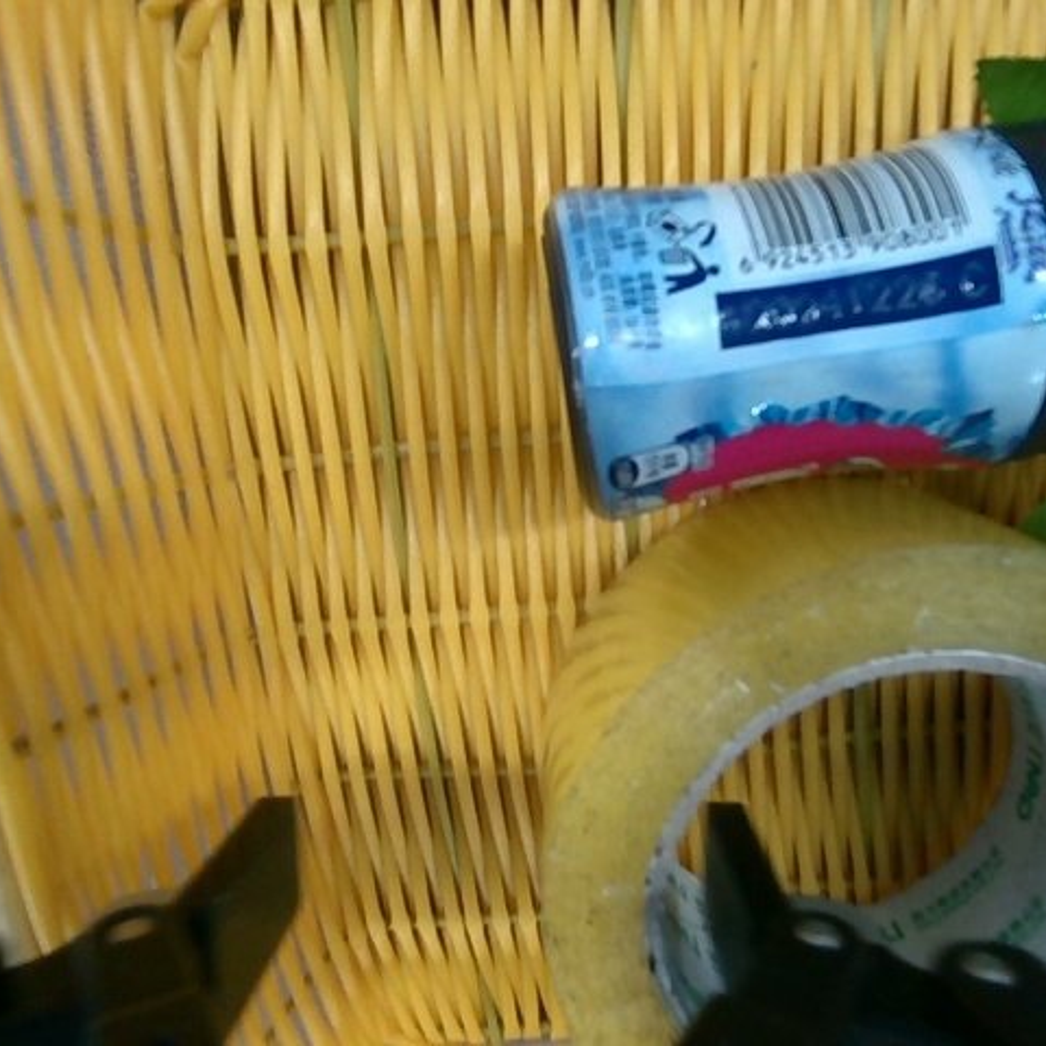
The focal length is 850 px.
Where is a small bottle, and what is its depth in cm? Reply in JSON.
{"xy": [957, 299], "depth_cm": 10.4}
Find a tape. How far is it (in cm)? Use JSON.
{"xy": [798, 593], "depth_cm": 11.2}
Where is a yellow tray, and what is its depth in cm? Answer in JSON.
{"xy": [225, 524], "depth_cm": 15.5}
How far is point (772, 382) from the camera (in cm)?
10.7
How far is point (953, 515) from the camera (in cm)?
12.6
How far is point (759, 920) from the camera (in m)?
0.116
